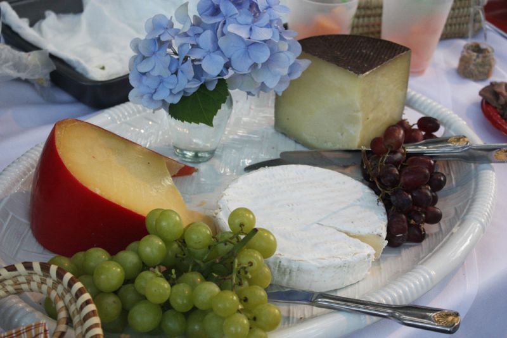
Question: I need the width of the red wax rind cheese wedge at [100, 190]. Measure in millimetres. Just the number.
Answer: 121

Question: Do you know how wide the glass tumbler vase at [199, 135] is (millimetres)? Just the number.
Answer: 56

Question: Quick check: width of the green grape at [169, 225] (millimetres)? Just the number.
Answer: 20

